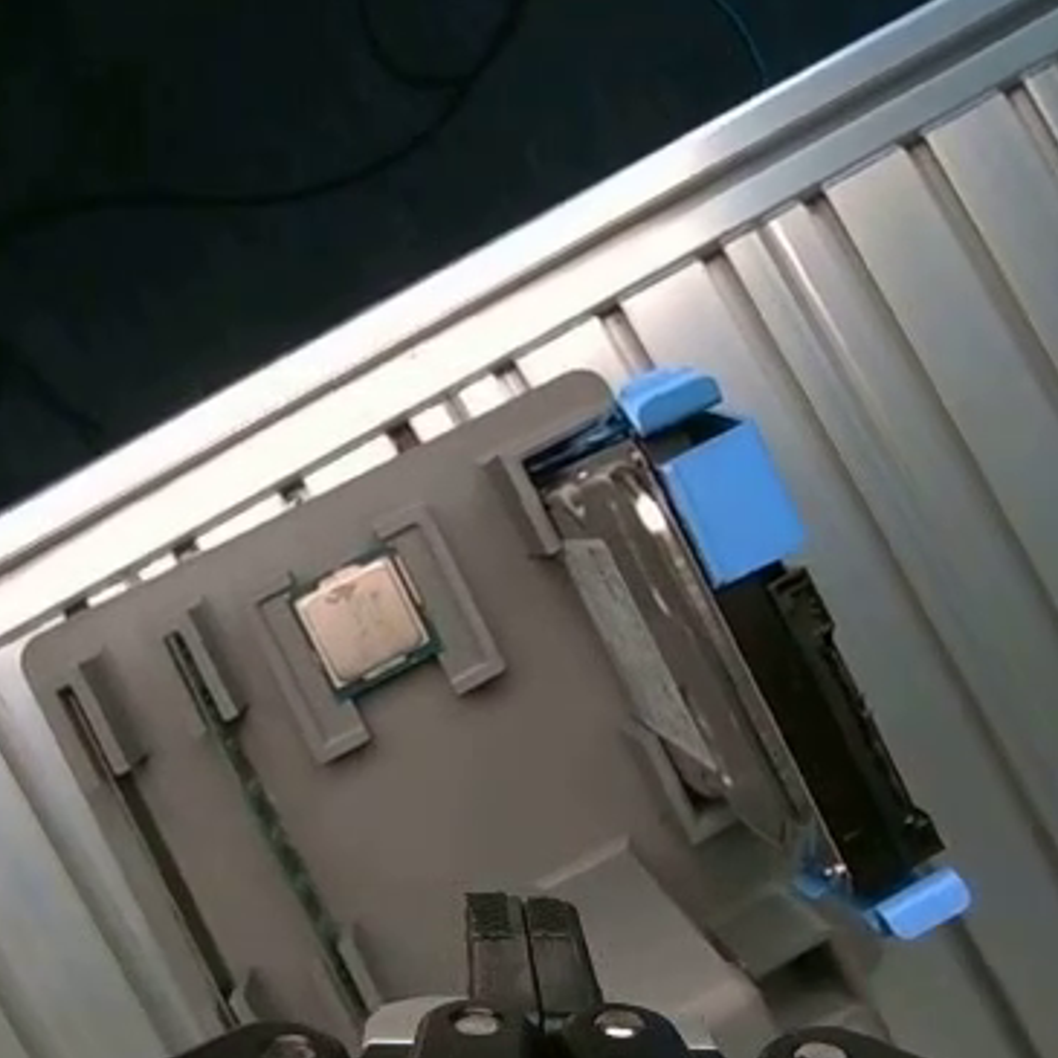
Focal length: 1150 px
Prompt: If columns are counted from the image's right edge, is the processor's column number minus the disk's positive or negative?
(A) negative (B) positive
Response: B

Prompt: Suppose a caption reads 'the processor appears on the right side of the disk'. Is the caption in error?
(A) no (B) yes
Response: B

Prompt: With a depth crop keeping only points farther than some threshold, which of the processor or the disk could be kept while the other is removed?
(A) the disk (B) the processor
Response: B

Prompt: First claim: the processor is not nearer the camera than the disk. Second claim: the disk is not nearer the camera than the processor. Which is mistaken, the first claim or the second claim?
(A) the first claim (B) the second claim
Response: B

